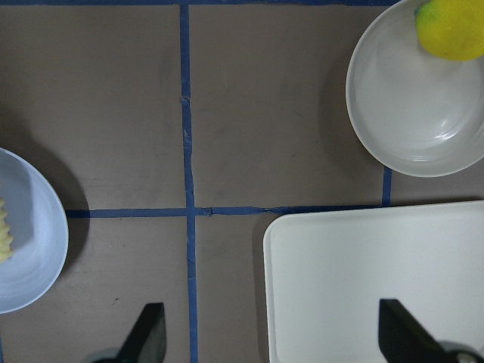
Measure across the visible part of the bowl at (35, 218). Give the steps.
Real size: about 15.6 cm
Opposite edges: (34, 168), (34, 301)
Size in the image = 301 - 168 = 133 px
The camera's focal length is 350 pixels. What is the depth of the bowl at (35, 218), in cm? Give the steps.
Distance = focal length * real size / size in the image = 350 * 15.6 / 133 = 41.1 cm
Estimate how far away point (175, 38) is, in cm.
39.2
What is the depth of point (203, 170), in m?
0.416
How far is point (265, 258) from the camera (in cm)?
42.9
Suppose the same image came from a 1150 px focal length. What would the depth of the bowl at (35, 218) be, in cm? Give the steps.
Distance = focal length * real size / size in the image = 1150 * 15.6 / 133 = 134.9 cm
